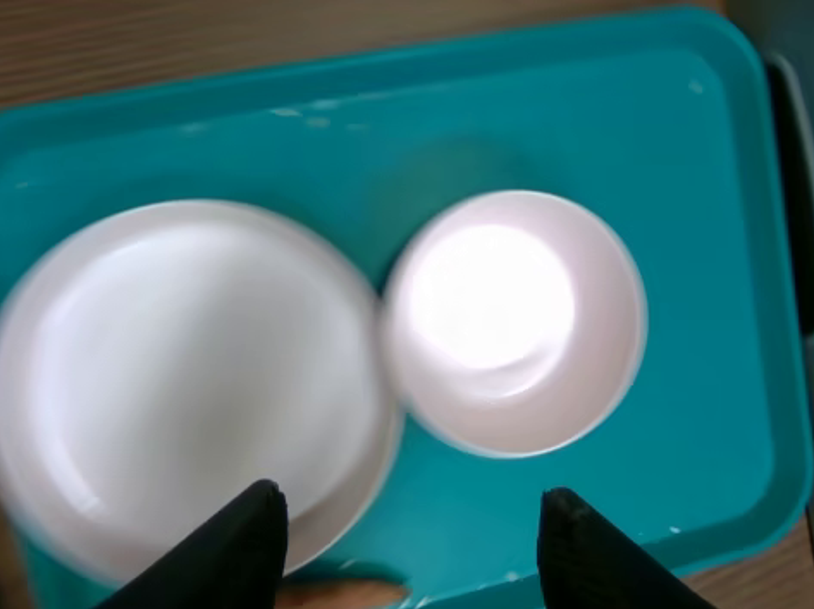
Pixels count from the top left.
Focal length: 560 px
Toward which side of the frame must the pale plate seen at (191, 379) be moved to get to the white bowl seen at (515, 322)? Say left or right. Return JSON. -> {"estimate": "right"}
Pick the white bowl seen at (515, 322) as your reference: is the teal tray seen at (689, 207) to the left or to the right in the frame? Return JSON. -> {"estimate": "right"}
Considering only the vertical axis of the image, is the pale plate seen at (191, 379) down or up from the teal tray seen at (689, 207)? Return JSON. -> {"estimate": "down"}
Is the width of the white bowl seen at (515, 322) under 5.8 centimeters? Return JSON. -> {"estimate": false}
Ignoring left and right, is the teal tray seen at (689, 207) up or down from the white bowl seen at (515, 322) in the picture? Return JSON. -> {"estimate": "up"}
